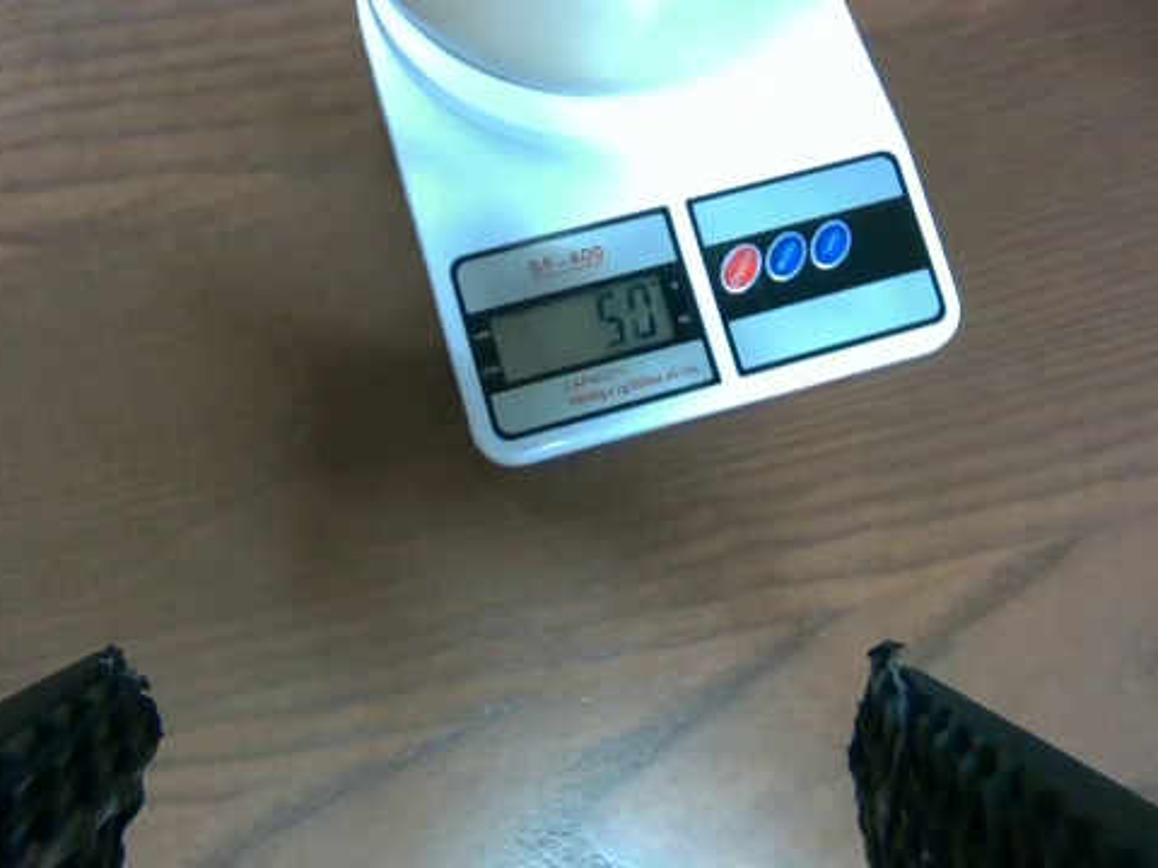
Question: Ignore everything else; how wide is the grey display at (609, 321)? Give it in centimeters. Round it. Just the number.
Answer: 2

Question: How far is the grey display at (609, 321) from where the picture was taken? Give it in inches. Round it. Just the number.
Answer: 9

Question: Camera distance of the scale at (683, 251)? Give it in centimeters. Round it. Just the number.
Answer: 23

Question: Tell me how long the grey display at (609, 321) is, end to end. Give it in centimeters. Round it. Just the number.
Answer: 5

